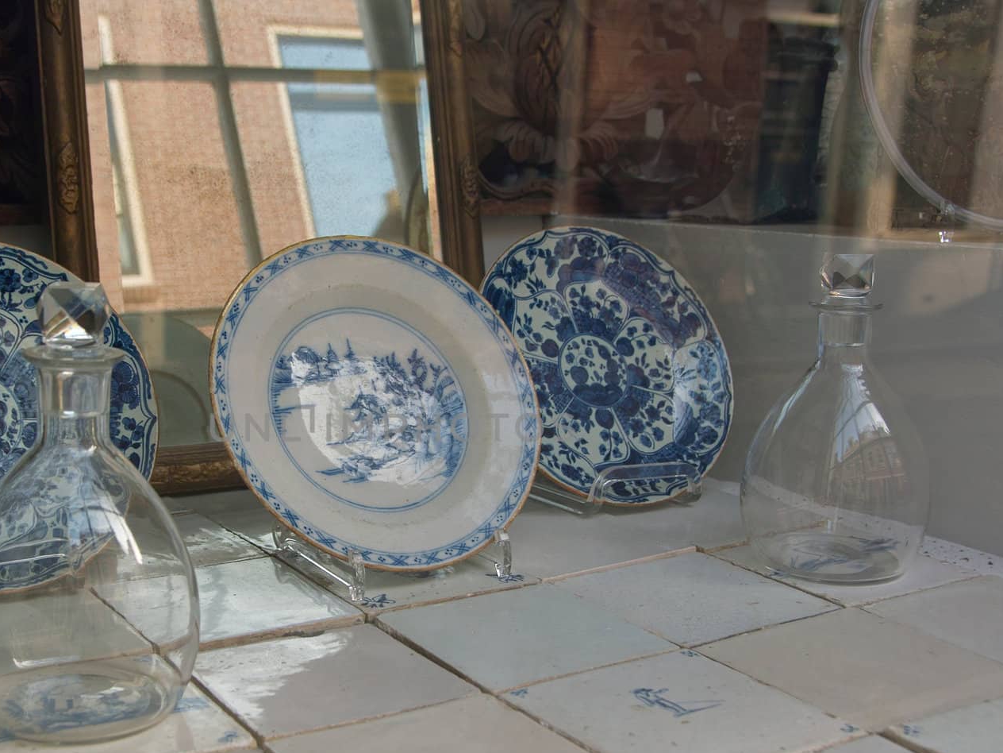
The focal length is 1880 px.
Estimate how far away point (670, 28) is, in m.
1.422
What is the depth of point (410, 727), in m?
0.904
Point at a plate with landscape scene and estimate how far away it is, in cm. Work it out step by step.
Location: (374, 402)
Edges: (251, 272), (495, 531)
Size in pixels = √((495 - 251)² + (531 - 272)²) = 356 px
Physical size ≈ 21.2 cm
Distance = focal length × physical size / size in pixels = 1880 × 21.2 / 356 = 112.0 cm
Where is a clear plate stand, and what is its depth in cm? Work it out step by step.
Location: (358, 563)
Edges: (277, 554), (510, 561)
Size in pixels = √((510 - 277)² + (561 - 554)²) = 233 px
Physical size ≈ 13.7 cm
Distance = focal length × physical size / size in pixels = 1880 × 13.7 / 233 = 110.5 cm
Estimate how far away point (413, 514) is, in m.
1.101
